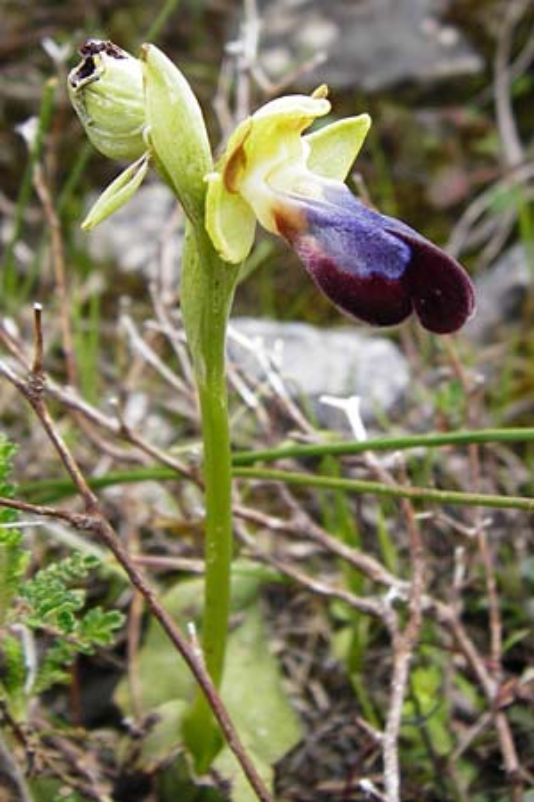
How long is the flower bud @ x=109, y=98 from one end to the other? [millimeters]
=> 13
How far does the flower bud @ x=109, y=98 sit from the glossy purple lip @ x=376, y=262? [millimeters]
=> 34
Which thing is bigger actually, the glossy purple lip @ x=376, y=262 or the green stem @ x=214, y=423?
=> green stem
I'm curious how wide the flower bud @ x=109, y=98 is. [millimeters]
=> 7
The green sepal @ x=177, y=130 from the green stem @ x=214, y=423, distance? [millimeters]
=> 34
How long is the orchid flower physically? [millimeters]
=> 32
